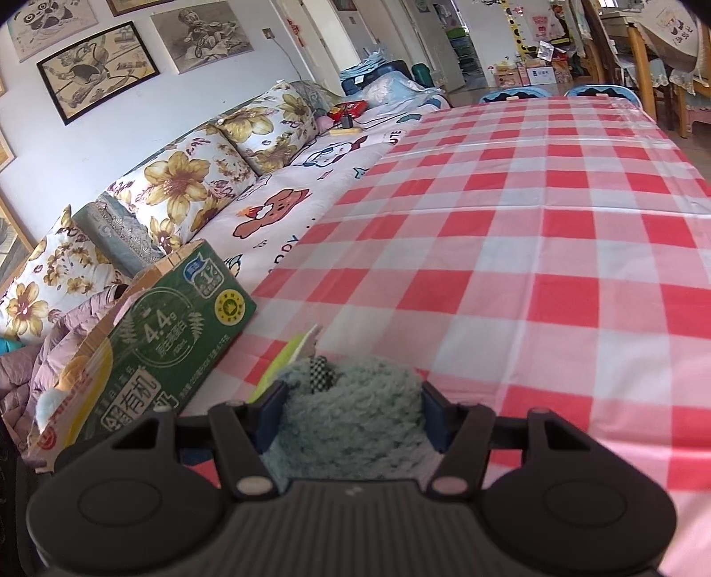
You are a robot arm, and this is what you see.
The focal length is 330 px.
<question>How far is the surface at column 171, row 262 from where the picture was taken?
A. 90.3 centimeters
B. 42.0 centimeters</question>
<answer>B</answer>
<question>What's the straight distance from the surface at column 430, row 407 over to the surface at column 238, row 457?
A. 11.7 centimeters
B. 6.6 centimeters</question>
<answer>B</answer>
<question>What depth does the camera see the surface at column 238, row 457 at?
A. 11.8 centimeters
B. 3.4 centimeters
C. 6.4 centimeters
D. 1.9 centimeters</question>
<answer>C</answer>
<question>Please tell me the depth of the surface at column 127, row 110 as seen from the camera.
A. 102.5 centimeters
B. 51.4 centimeters</question>
<answer>A</answer>
<question>What's the distance to the surface at column 334, row 61 from the camera position?
A. 246.4 centimeters
B. 112.8 centimeters</question>
<answer>A</answer>
